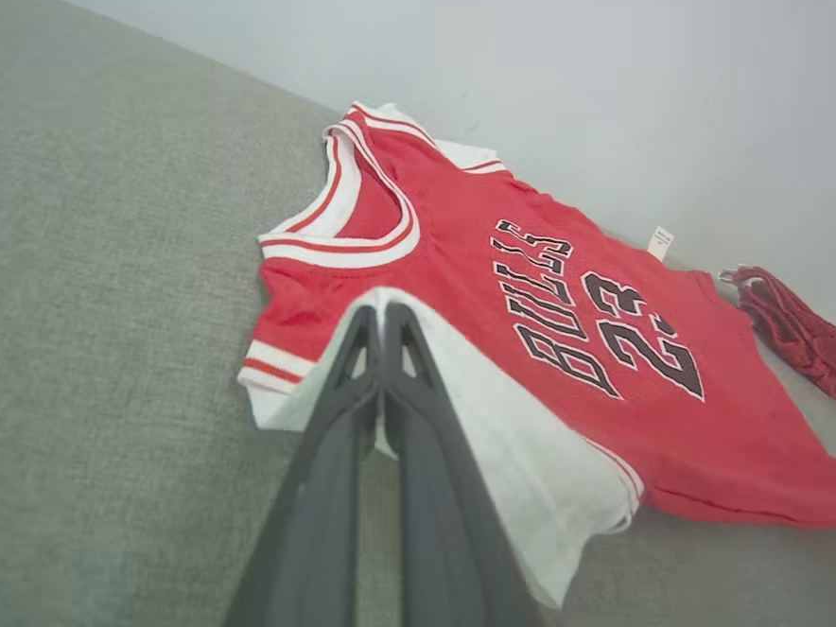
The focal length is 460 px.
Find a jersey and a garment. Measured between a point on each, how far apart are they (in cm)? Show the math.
Jersey: at (612, 330), depth: about 30.8 cm
Garment: at (822, 349), depth: about 44.1 cm
Difference in the image plane: about 28.8 cm
Depth difference = 44.1 - 30.8 = 13.3 cm
Straight-line distance = sqrt(difference in the image plane^2 + depth difference^2) = sqrt(28.8^2 + 13.3^2) = 31.7 cm
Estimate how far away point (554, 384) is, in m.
0.243
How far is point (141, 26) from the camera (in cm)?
50.5
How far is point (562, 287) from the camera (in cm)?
32.1
